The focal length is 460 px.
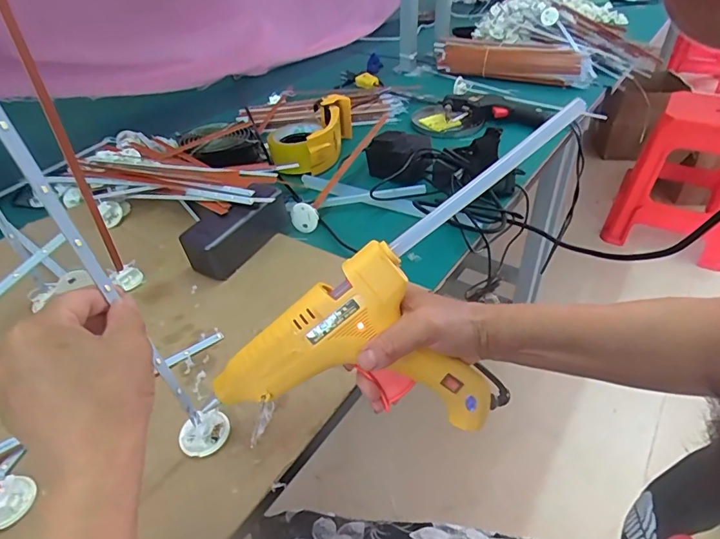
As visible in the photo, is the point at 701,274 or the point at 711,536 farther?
the point at 701,274

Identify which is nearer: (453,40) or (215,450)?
(215,450)

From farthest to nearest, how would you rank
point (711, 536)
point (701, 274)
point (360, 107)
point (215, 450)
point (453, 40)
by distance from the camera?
point (701, 274) > point (453, 40) > point (360, 107) > point (215, 450) > point (711, 536)

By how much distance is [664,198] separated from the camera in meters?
2.016

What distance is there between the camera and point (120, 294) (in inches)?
11.27

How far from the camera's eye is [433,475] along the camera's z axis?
3.470 feet

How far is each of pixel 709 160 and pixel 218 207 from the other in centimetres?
220.6

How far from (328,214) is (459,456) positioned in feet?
2.411

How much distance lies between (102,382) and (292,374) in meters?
0.142

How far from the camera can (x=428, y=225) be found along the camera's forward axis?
1.072ft

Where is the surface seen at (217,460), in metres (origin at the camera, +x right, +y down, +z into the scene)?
(-0.110, 0.147, 0.355)

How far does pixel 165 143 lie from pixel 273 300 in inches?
15.69

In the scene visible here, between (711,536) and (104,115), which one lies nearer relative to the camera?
(711,536)

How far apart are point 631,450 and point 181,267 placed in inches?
42.74

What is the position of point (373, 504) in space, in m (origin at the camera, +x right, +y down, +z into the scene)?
(0.029, 0.516, 1.008)

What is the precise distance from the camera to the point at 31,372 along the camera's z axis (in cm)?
20.9

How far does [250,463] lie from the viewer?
35.1 cm

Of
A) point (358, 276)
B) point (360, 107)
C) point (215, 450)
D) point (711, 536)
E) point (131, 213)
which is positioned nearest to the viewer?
point (711, 536)

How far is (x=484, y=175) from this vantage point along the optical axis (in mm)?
326

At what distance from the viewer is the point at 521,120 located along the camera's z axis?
858 mm

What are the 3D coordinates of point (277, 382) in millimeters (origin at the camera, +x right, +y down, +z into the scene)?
(-61, 82, 336)

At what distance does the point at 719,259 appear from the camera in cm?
171.9

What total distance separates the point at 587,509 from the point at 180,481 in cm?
104.2
